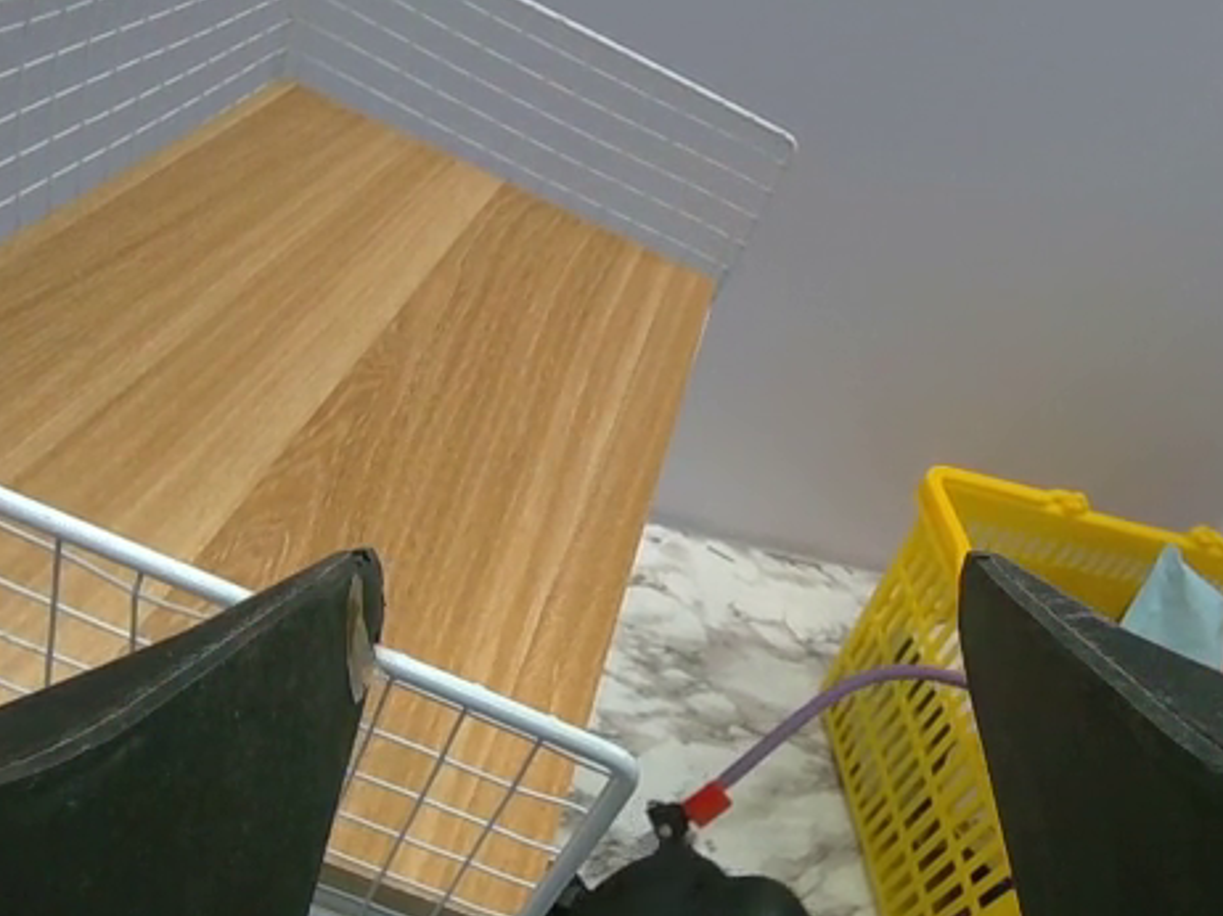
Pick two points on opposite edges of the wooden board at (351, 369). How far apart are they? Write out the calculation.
Actual size ≈ 18.5 cm
Edge pixels: (25, 233), (650, 495)
Size in pixels = √((650 - 25)² + (495 - 233)²) = 678 px
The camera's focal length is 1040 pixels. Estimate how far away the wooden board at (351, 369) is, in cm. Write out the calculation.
Distance from the camera = focal length × actual size / size in pixels = 1040 × 18.5 / 678 = 28.4 cm
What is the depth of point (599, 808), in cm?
16.2
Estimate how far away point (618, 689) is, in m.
0.797
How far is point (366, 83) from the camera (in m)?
0.405
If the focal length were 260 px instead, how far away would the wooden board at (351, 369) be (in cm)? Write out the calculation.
Distance from the camera = focal length × actual size / size in pixels = 260 × 18.5 / 678 = 7.1 cm
